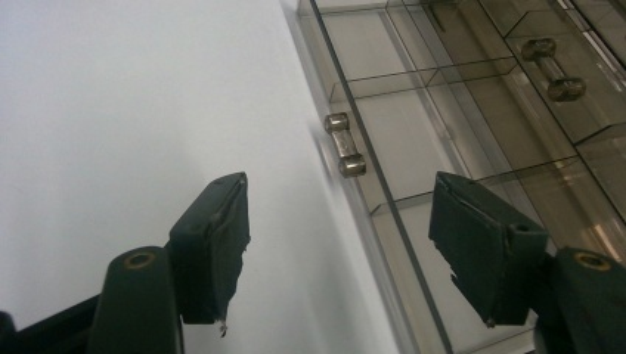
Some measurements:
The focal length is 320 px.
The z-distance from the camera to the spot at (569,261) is 0.063 m.
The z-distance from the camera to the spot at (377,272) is 0.159 m.
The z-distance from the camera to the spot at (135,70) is 0.182 m.
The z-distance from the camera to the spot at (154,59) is 0.186 m.
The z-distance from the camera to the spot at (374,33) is 0.222 m.
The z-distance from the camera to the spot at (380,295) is 0.155 m.
